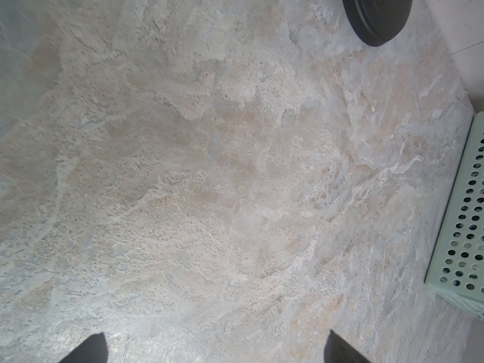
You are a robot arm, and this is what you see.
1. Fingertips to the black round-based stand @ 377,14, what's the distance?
approximately 31.4 cm
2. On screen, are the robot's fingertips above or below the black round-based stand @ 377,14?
below
